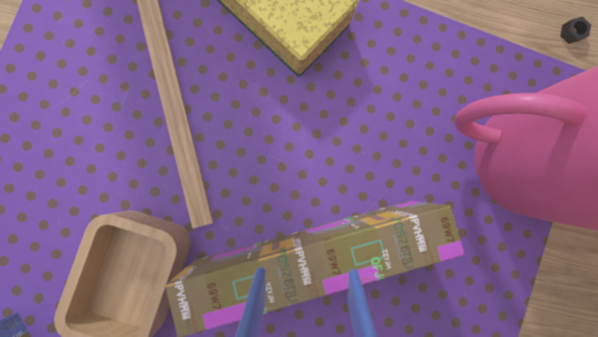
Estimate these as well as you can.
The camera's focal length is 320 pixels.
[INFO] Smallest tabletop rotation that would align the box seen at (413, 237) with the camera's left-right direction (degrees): 15
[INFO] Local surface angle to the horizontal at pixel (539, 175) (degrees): 88
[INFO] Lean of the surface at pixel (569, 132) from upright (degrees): 1
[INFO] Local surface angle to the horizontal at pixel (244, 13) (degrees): 89
